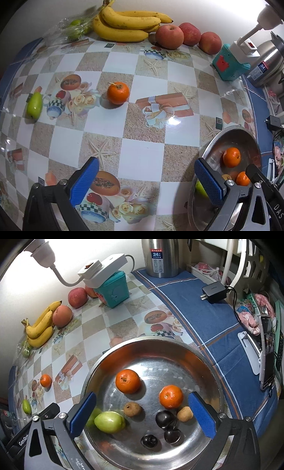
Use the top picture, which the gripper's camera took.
1. Find the depth of the surface at (198, 100). No need to be exact. Reply in plain English.
Around 21 centimeters.
2. Need depth of the bowl at (214, 142) from the camera. No need to be exact. Reply in plain English.
Looks like 15 centimeters.
3. From where this photo was taken, how far away is the surface at (92, 63)? No need to be exact. Reply in plain English.
22 centimeters.
4. depth of the lone tangerine at (117, 93)
No need to be exact. Reply in plain English.
17 centimeters, roughly.
5. Between the teal box at (229, 64) and the surface at (68, 118), which is further from where the shot was taken? Reply in plain English.
The teal box at (229, 64) is further.
6. Which is closer to where the photo was taken from, the surface at (215, 156) or the surface at (74, 185)? Reply in plain English.
Going with the surface at (74, 185).
7. what depth is the surface at (63, 123) at
No need to be exact. Reply in plain English.
Depth: 17 centimeters.
